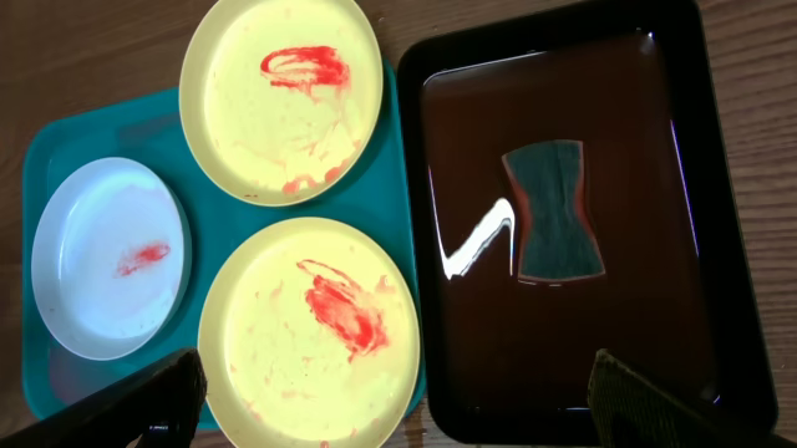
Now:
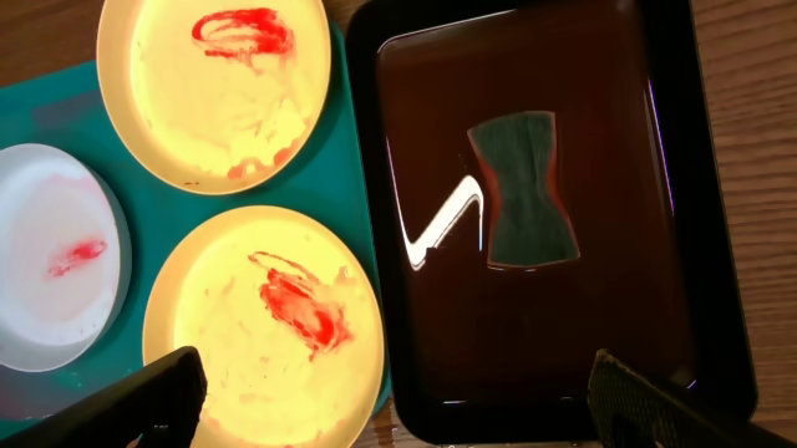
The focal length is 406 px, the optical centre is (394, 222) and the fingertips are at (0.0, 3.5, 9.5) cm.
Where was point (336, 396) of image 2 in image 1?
[372, 396]
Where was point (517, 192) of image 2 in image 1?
[547, 212]
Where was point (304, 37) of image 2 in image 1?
[358, 72]
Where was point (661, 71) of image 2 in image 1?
[682, 107]
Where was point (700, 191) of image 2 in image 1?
[718, 216]
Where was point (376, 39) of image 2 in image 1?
[423, 73]
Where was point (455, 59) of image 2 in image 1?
[492, 92]
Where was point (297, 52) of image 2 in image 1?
[351, 84]
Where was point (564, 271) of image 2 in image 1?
[590, 287]
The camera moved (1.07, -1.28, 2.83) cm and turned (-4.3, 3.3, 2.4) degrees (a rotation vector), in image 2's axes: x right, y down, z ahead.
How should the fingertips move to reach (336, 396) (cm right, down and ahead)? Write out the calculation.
Same point in image 1: (372, 396)
Lens distortion: small
With the camera's turn undone = (372, 396) rotated by (4.3, -3.3, -2.4) degrees = (356, 363)
Shift in y = 363 − 396 = -33 px
Pixels from centre = 363 − 222 = 141 px
Depth = (focal length × move down − pixels from centre × move ahead) / shift = (406 × (-1.28) − 141 × 2.83) / (-33) = (-519.68 − 399.03) / (-33) = -918.71 / (-33) = 27.8 cm
Right of the camera = (x − centre x) × depth / focal length = (336 − 394) × 27.8 / 406 = -4.0 cm
Down from the camera = (y − centre y) × depth / focal length = (396 − 222) × 27.8 / 406 = 11.9 cm
Offset = (right, down, depth) − fingertips = (-4.0, 11.9, 27.8) − (0.0, 3.5, 9.5) = (-4.0, 8.4, 18.3) cm
Is that point where the fingertips would close? no
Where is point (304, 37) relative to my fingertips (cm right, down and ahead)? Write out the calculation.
Same point in image 1: (358, 72)
Lens distortion: small
With the camera's turn undone = (358, 72) rotated by (4.3, -3.3, -2.4) degrees = (326, 37)
Shift in x = 326 − 304 = 22 px
Pixels from centre = 326 − 394 = -68 px
Depth = (focal length × move right − pixels from centre × move ahead) / shift = (406 × 1.07 − (-68) × 2.83) / 22 = (434.42 − (-192.44)) / 22 = 626.86 / 22 = 28.5 cm
Right of the camera = (x − centre x) × depth / focal length = (304 − 394) × 28.5 / 406 = -6.3 cm
Down from the camera = (y − centre y) × depth / focal length = (37 − 222) × 28.5 / 406 = -13.0 cm
Offset = (right, down, depth) − fingertips = (-6.3, -13.0, 28.5) − (0.0, 3.5, 9.5) = (-6.3, -16.5, 19.0) cm
Is that point where the fingertips would close? no
